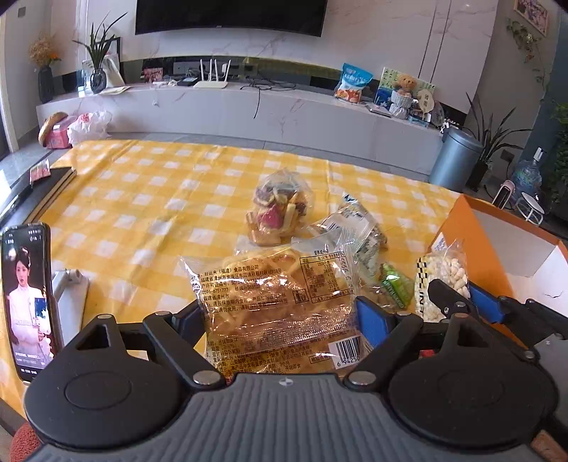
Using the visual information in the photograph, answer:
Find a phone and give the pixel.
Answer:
(27, 298)

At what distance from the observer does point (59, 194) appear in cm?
35.5

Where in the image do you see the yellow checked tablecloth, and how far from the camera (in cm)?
(142,199), 37.7 cm

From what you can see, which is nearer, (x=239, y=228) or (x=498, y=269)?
(x=498, y=269)

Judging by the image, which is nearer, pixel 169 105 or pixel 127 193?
pixel 127 193

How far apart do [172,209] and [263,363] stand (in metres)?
0.313

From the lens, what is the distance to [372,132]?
4.688 feet

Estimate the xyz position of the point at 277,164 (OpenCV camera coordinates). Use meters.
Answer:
(-0.016, -0.142, 0.504)

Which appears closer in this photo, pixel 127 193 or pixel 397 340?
pixel 397 340

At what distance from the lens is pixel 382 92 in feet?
4.732

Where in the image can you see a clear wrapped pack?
(354,227)

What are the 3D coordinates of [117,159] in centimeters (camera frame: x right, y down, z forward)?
(-35.3, -16.5, 46.0)

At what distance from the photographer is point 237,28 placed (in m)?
1.243

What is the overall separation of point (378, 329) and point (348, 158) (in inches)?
60.88

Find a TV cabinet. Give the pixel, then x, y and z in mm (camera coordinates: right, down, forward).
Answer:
(249, 106), at (-204, -742, 1370)

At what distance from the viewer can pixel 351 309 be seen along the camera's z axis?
135 millimetres

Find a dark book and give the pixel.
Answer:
(53, 181)

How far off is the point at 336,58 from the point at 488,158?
4.216 ft

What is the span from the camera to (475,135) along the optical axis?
1.520 m

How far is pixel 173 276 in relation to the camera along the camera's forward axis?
11.23 inches

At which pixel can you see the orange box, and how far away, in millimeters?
(461, 231), 287 millimeters

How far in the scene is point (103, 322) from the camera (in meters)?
0.077

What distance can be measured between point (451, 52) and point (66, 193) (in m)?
2.054
